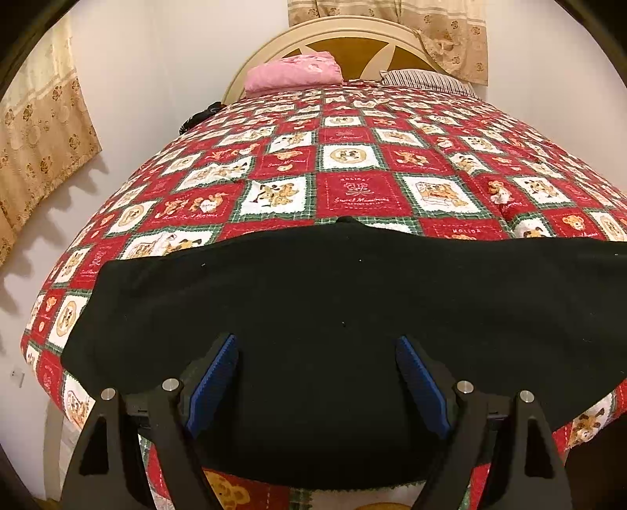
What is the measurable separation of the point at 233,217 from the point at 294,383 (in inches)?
7.45

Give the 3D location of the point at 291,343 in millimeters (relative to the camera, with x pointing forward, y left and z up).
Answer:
(117, 12, -37)

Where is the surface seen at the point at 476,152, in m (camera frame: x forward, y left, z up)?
(0.305, -0.271, 0.199)

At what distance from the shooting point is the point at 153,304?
0.15 meters

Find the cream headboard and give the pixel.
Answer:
(345, 35)

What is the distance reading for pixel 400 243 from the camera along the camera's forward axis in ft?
0.52

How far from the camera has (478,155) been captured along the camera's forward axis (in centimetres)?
29.7

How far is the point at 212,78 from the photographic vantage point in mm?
1270

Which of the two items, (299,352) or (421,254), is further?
(421,254)

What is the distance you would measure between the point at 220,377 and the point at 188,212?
245 millimetres

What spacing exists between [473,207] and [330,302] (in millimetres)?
198

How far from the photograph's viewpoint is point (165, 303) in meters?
0.15

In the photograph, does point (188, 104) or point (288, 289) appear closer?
point (288, 289)

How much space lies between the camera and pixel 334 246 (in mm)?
160

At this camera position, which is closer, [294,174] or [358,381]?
[358,381]

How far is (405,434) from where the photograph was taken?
80 millimetres

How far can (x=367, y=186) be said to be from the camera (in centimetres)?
24.9

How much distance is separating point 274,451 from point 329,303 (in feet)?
0.27

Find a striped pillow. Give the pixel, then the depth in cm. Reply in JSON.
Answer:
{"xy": [427, 78], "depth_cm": 99.8}

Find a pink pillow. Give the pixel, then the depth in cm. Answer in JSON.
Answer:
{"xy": [291, 72], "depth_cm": 100.4}
